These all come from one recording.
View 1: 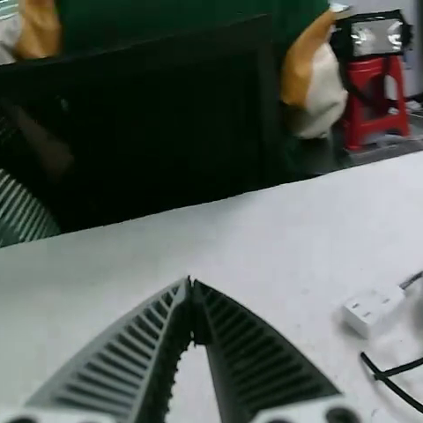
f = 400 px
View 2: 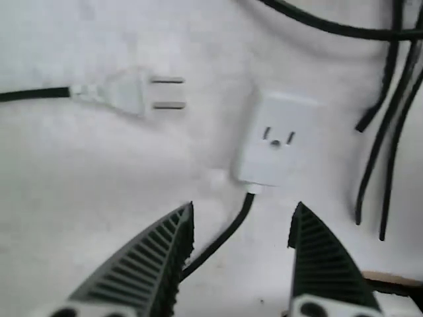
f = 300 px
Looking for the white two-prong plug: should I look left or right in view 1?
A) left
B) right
B
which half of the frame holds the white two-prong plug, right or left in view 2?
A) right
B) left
B
